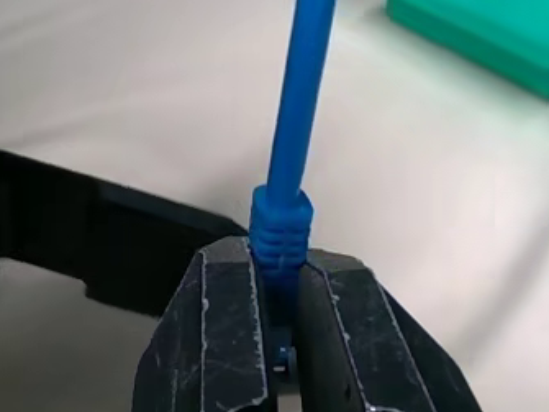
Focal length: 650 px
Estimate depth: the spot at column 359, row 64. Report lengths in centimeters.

24.4 cm, roughly.

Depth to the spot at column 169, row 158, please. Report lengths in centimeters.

19.1 cm, roughly.

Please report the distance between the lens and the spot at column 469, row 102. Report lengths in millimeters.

That's 226 mm.

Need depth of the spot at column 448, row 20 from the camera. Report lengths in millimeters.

Its depth is about 232 mm.

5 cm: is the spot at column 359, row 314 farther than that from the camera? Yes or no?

yes

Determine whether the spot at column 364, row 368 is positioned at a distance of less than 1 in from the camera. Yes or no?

no

